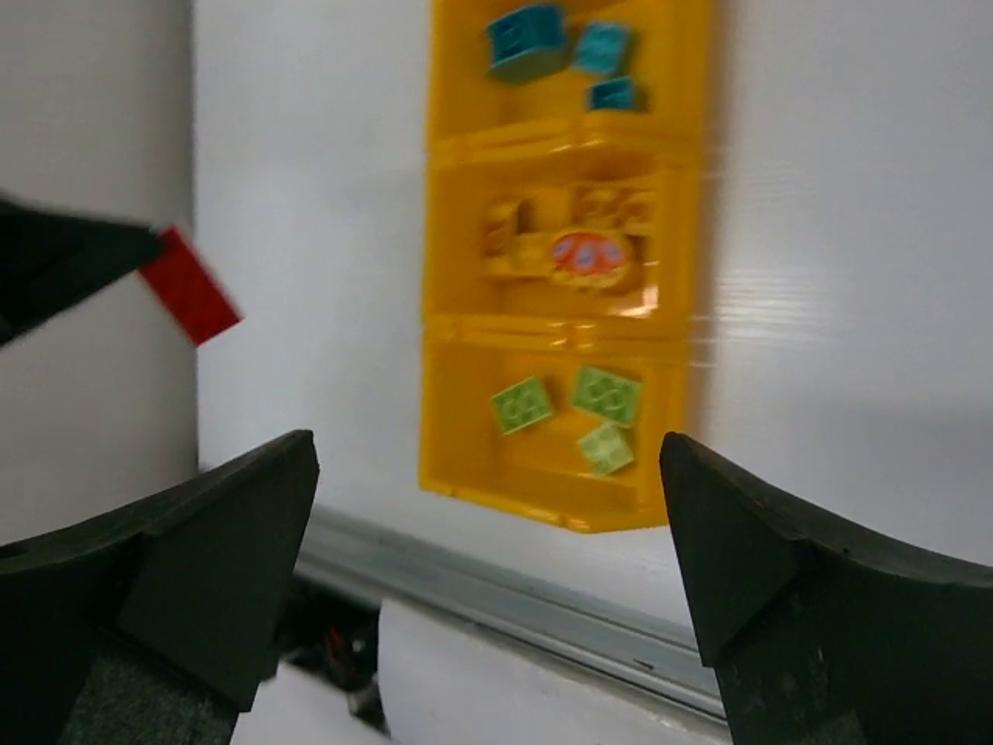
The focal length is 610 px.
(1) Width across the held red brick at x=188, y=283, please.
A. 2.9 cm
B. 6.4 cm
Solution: A
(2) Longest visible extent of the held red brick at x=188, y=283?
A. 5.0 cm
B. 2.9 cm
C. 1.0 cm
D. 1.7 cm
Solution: A
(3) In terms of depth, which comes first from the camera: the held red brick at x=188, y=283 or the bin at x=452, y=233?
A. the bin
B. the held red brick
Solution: B
